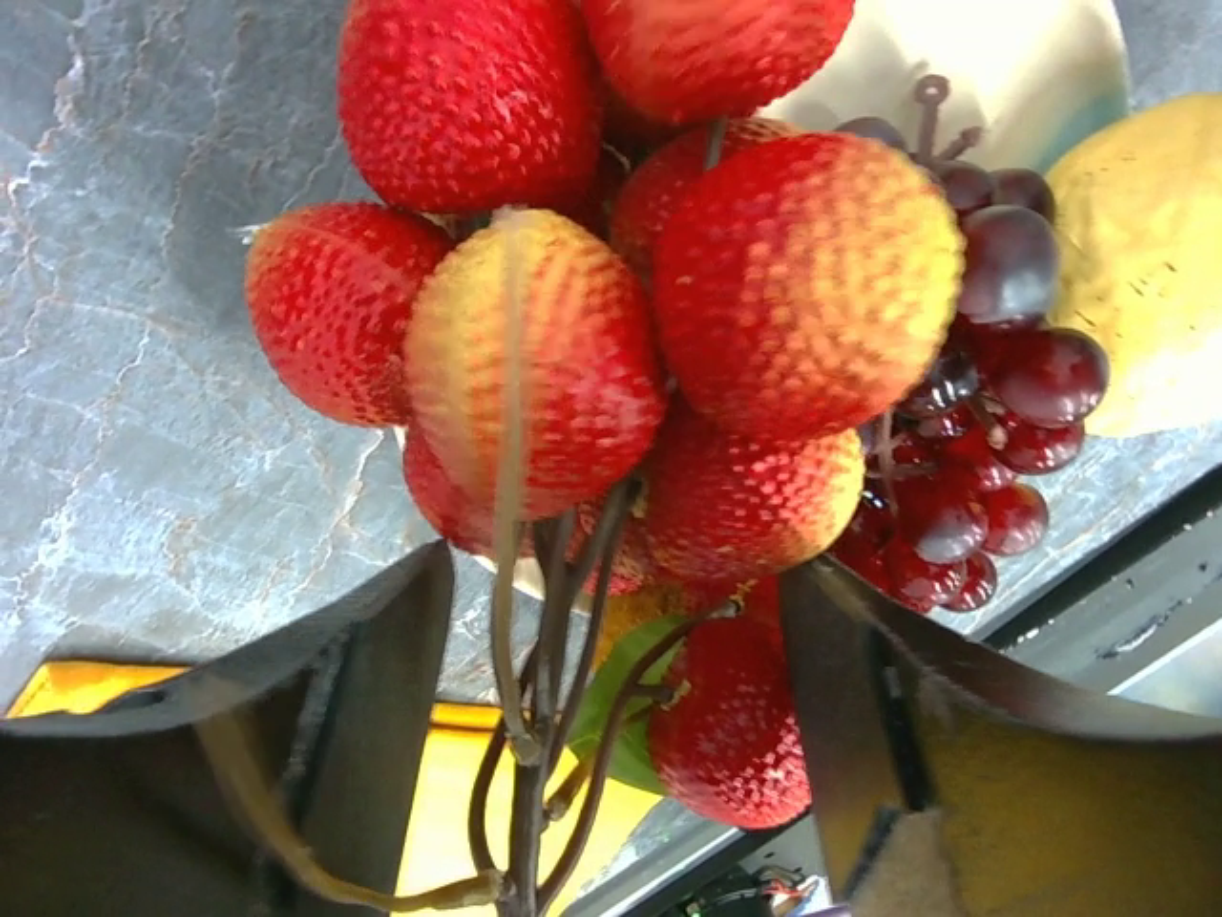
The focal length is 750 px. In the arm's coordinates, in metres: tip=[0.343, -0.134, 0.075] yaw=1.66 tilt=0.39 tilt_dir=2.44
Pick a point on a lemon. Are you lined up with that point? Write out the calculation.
Lemon: pixel (1138, 186)
Going straight down, the gripper lands at: (545, 394)
Gap right in the picture: about 0.119 m
Gap up in the picture: about 0.060 m
Picture right, in the arm's axes = (cos(yaw), sin(yaw)) = (cos(1.66), sin(1.66)) = (-0.089, 0.996)
Picture up, in the arm's axes = (-sin(yaw), cos(yaw)) = (-0.996, -0.089)
Move = gap right * picture right + gap up * picture up = 0.119 * (-0.089, 0.996) + 0.060 * (-0.996, -0.089) = (-0.070, 0.113) m
New position = tip + move = (0.343, -0.134) + (-0.070, 0.113) = (0.273, -0.021) m
Distance to move = sqrt((-0.070)^2 + 0.113^2) = 0.133 m
Lined up (within 0.02 m)? 0.133 >= 0.02, so no
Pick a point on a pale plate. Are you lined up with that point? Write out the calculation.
Pale plate: pixel (1037, 67)
Going straight down, the gripper lands at: (545, 394)
Gap right in the picture: about 0.124 m
Gap up in the picture: about 0.076 m
Picture right, in the arm's axes = (cos(yaw), sin(yaw)) = (cos(1.66), sin(1.66)) = (-0.089, 0.996)
Picture up, in the arm's axes = (-sin(yaw), cos(yaw)) = (-0.996, -0.089)
Move = gap right * picture right + gap up * picture up = 0.124 * (-0.089, 0.996) + 0.076 * (-0.996, -0.089) = (-0.087, 0.117) m
New position = tip + move = (0.343, -0.134) + (-0.087, 0.117) = (0.256, -0.017) m
Distance to move = sqrt((-0.087)^2 + 0.117^2) = 0.146 m
Lined up (within 0.02 m)? 0.146 >= 0.02, so no
